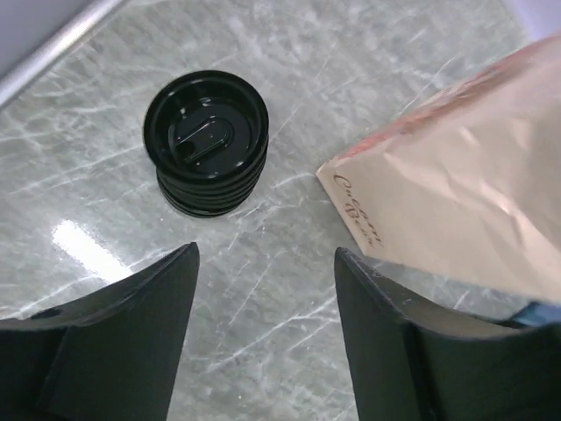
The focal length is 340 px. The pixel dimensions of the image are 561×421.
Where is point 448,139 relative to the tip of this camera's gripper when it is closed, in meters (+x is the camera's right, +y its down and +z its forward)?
(0.100, -0.059, 0.041)

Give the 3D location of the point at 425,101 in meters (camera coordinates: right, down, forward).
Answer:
(0.180, -0.137, 0.419)

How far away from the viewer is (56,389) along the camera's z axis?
0.197 ft

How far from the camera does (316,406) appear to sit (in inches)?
15.30

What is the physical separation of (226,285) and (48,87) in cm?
25.3

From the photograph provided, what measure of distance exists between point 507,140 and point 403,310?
0.12 metres

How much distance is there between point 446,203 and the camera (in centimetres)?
21.8

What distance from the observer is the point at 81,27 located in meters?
0.32

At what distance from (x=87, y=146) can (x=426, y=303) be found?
33.4cm

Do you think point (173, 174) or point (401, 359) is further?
point (173, 174)

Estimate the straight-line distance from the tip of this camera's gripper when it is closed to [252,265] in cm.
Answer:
22.2

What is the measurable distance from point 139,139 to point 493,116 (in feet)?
0.97

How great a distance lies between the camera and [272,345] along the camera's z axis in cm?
37.4

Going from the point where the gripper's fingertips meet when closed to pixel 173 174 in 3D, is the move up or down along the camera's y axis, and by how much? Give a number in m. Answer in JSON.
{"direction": "up", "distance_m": 0.045}

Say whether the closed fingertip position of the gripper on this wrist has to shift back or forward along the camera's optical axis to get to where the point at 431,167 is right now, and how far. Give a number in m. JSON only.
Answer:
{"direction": "forward", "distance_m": 0.063}

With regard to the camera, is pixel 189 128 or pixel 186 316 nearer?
pixel 186 316

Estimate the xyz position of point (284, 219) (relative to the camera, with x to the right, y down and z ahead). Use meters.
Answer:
(0.006, 0.008, 0.375)

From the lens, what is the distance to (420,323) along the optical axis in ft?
0.23

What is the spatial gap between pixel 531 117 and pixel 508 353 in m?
0.14

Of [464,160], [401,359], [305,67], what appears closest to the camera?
[401,359]

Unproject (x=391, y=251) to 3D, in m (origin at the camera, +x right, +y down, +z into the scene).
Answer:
(0.107, 0.037, 0.328)

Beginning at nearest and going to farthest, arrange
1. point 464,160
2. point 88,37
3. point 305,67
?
1. point 464,160
2. point 88,37
3. point 305,67

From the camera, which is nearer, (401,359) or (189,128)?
(401,359)

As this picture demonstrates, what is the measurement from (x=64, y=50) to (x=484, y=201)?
1.219ft

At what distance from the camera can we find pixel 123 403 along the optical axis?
8.1 centimetres

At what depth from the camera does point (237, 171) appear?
25.8 centimetres

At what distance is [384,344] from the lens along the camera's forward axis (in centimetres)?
8.1
